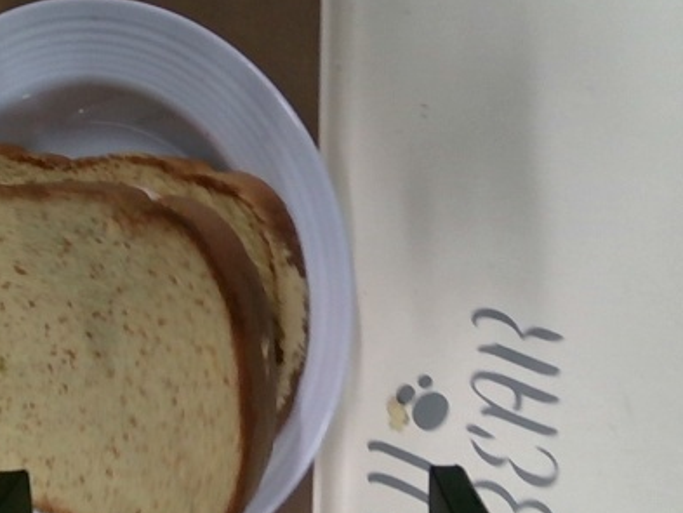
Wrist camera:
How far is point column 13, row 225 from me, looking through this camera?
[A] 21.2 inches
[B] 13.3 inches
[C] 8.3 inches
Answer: [C]
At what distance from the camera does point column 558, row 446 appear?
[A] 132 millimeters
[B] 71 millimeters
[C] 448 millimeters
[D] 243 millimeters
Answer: [D]
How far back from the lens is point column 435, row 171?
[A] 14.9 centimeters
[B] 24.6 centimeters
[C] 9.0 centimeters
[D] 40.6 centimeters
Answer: [B]
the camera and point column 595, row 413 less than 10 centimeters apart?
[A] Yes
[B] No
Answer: [B]
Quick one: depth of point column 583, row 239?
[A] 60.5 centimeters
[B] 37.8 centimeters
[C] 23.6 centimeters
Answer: [C]
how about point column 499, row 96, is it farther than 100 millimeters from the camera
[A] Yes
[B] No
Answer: [A]
